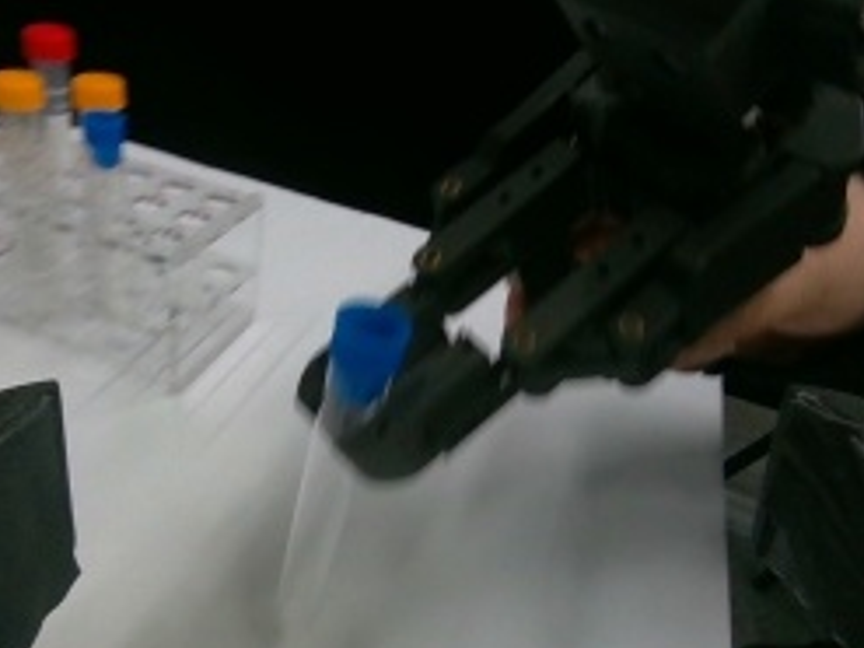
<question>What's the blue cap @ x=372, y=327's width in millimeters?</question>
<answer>16 mm</answer>
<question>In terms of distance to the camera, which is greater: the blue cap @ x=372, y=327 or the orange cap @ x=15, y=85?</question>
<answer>The orange cap</answer>
